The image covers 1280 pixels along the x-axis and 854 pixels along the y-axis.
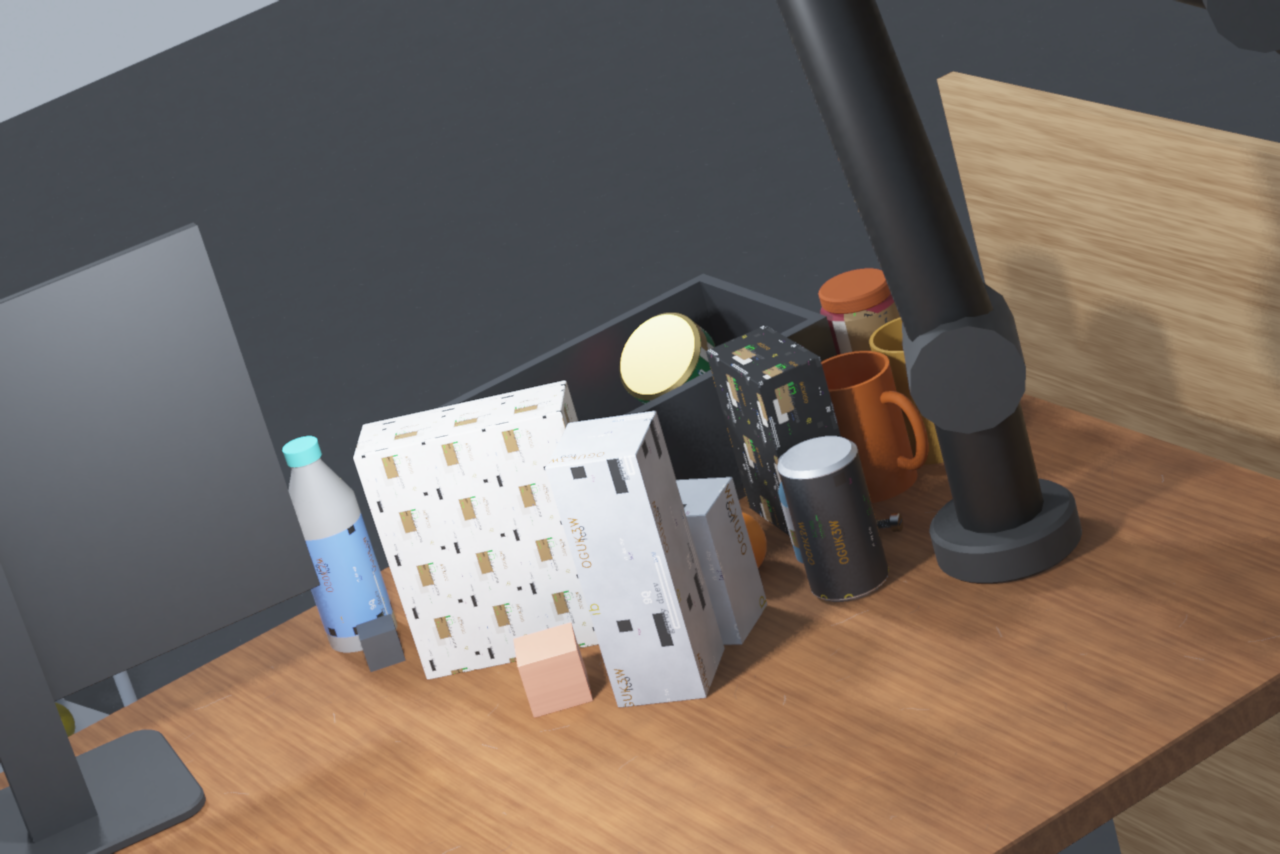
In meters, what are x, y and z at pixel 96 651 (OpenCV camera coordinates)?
(-0.437, 0.181, 2.670)

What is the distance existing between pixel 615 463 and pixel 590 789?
9.84 inches

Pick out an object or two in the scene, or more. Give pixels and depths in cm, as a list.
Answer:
- can (664,356): 293.4 cm
- cube (380,642): 279.6 cm

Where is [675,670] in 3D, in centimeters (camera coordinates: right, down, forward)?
(2.8, 19.1, 260.9)

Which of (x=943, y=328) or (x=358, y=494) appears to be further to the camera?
(x=358, y=494)

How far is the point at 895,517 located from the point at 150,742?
0.65 meters

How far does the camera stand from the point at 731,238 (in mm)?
5549

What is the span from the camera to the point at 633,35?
21.888 ft

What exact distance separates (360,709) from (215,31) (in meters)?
4.93

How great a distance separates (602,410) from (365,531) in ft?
1.02

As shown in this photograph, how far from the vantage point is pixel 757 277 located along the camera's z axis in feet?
17.61

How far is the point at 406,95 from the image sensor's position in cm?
670.7

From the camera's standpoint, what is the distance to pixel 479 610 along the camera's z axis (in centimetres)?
273.4

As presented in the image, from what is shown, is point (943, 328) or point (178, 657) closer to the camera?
point (943, 328)

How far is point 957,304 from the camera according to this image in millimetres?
2580

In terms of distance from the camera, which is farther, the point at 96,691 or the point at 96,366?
the point at 96,691

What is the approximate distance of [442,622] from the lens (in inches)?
107.89

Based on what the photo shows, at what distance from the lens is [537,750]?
2610mm
